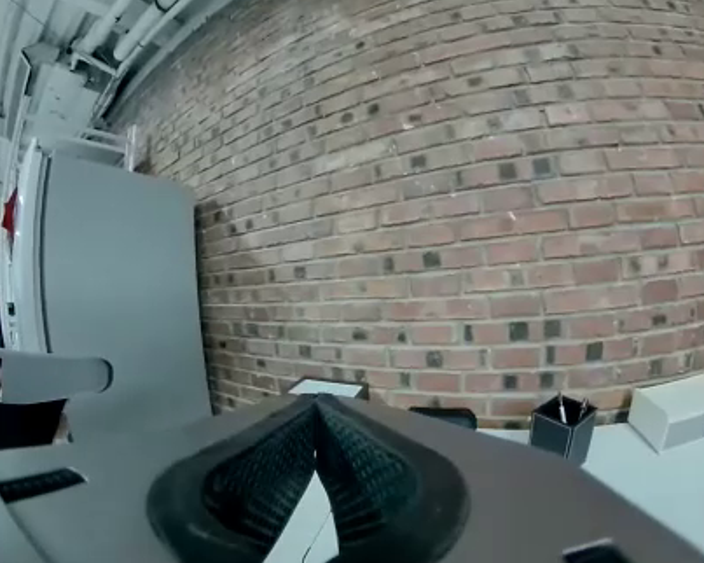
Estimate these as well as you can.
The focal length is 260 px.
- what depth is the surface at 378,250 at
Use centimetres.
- about 65.5 cm
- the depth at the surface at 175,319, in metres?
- about 0.735 m
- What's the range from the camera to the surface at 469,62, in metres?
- about 0.527 m
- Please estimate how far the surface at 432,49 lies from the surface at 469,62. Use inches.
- about 4.2 in
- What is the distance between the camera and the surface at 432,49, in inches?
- about 21.8 in
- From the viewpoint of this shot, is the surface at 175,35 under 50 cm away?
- no
